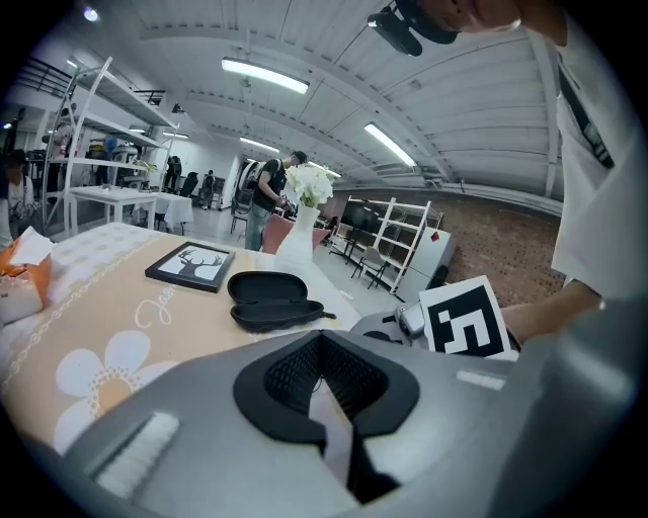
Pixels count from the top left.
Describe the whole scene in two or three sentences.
A gripper reaches over a table covered with a floral cloth, which holds a framed deer picture, an open black case, a white vase of white flowers and an orange-and-white packet. On the right, someone's arm is near a black-and-white square marker. Behind the table is a large room with shelving, white tables, ceiling lights, a brick wall and a person standing in dark clothing.

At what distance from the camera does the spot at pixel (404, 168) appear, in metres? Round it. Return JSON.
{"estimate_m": 3.2}

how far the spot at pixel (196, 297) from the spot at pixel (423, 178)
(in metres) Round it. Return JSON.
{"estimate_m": 4.2}

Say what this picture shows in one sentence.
It shows a wide-angle view from a gripper over a cloth-covered table with several objects on it, in a large indoor workspace with people around.

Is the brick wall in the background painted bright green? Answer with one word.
No

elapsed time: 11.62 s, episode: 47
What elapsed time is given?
The elapsed time is 11.62 s.

